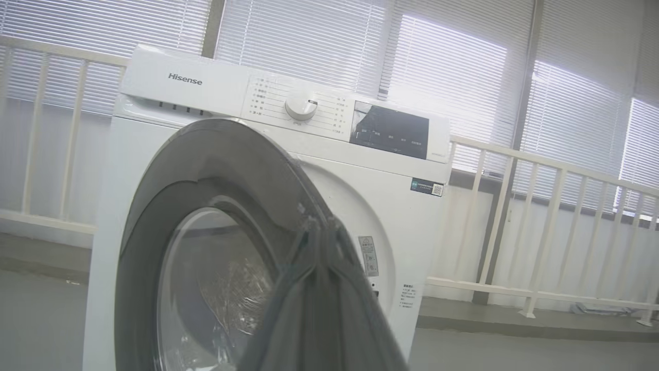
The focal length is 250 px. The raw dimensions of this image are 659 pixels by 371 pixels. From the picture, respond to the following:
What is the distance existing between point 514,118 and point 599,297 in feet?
4.843

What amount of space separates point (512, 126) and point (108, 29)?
261.6cm

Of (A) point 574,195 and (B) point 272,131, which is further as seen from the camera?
(A) point 574,195

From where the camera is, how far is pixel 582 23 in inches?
68.47

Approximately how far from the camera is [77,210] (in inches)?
47.90

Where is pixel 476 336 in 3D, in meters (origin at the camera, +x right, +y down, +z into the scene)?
(0.798, 0.753, 1.359)

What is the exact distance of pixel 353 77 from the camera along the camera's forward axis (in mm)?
1626

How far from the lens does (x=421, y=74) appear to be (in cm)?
165.6

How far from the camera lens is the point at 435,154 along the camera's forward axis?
19.12 inches

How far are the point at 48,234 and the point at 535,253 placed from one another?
294.9 centimetres

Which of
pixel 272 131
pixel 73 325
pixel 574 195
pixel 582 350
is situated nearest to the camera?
pixel 272 131

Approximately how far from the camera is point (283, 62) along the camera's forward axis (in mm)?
1582

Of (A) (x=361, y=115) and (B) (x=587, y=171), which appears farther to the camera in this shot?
(B) (x=587, y=171)

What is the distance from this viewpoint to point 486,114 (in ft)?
5.589

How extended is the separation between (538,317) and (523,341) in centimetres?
32.0

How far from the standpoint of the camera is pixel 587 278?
5.727 feet

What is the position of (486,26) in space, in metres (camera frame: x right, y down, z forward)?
(1.070, -1.183, 1.673)

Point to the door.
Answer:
(206, 232)
